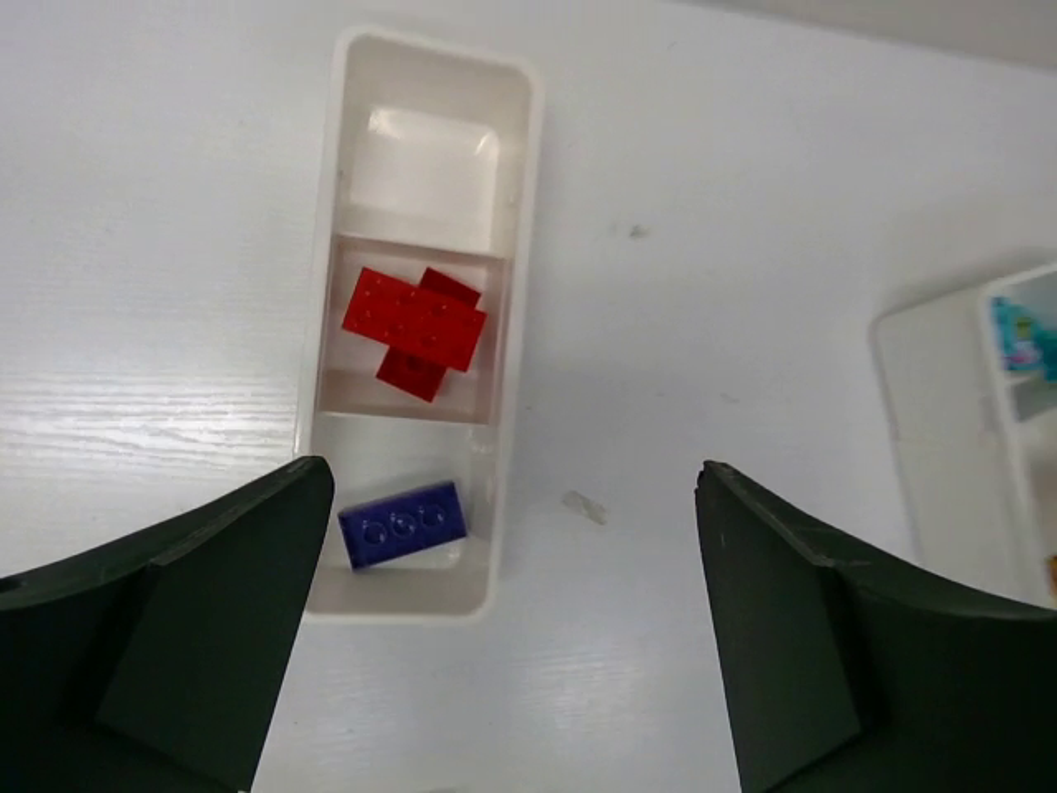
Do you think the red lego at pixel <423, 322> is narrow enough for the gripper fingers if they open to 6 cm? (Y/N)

Y

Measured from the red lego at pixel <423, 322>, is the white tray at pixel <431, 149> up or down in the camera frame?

up

